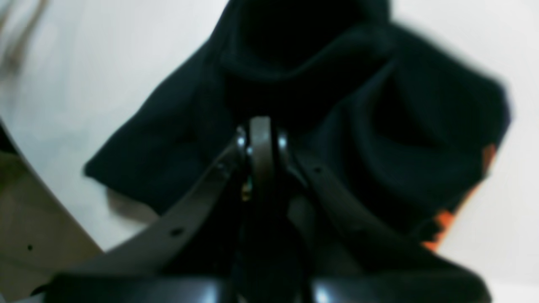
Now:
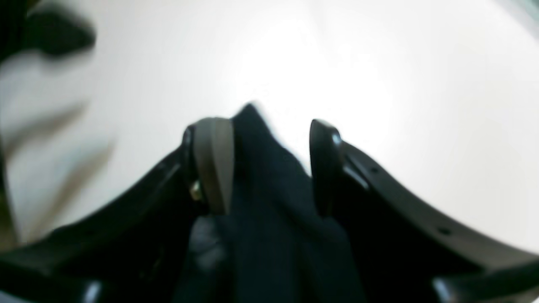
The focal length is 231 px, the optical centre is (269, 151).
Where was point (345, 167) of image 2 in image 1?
on the gripper
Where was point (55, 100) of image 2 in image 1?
out of view
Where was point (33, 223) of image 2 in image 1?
[15, 111]
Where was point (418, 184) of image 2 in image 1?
[416, 16]
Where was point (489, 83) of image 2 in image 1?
out of view
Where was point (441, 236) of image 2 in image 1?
on the gripper
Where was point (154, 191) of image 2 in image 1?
on the gripper
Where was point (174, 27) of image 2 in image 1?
out of view
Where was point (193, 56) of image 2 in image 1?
out of view
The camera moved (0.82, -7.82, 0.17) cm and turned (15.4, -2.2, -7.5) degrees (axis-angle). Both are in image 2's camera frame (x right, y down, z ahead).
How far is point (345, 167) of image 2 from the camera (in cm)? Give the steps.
Same point in image 1: it moves with the camera, so can't triangulate
Estimated depth ≈ 8.1 cm
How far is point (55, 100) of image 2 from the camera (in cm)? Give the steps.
Same point in image 1: out of view, so can't triangulate
Estimated depth ≈ 27.7 cm
